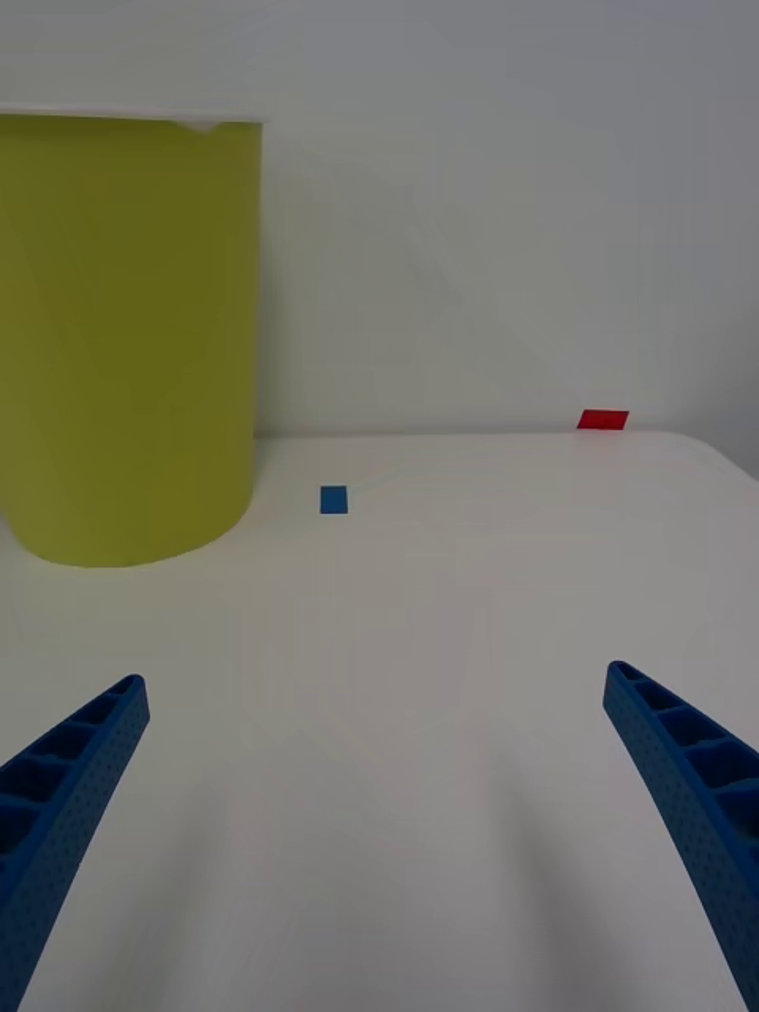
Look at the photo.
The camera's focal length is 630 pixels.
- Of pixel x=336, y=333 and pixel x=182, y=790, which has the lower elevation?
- pixel x=182, y=790
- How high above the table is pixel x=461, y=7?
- about 29.4 cm
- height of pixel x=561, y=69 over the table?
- about 26.5 cm
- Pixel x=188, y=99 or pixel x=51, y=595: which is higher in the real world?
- pixel x=188, y=99
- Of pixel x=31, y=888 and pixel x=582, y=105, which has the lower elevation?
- pixel x=31, y=888
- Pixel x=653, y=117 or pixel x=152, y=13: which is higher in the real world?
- pixel x=152, y=13
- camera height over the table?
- about 22.2 cm
